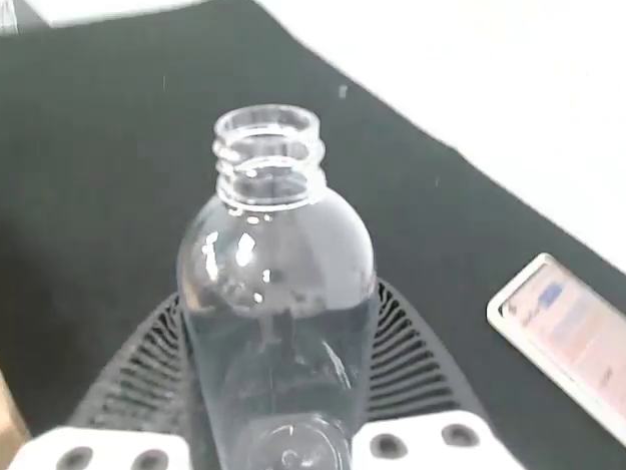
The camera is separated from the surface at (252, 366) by 13.5 cm.
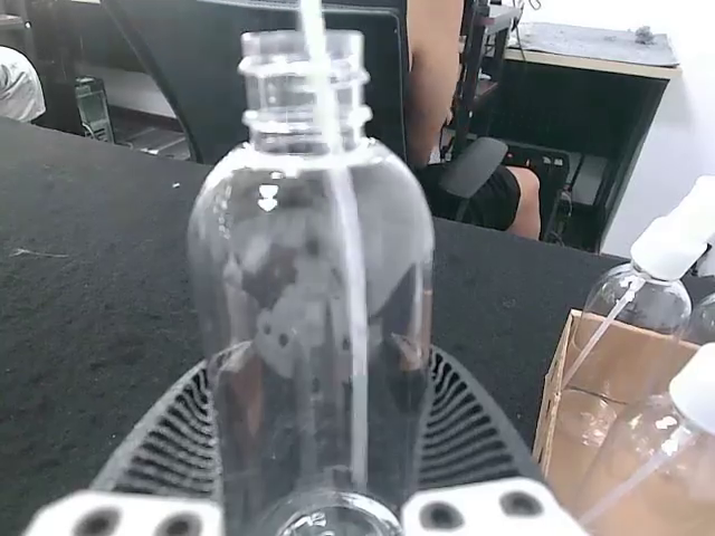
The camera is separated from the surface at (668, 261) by 24.8 cm.
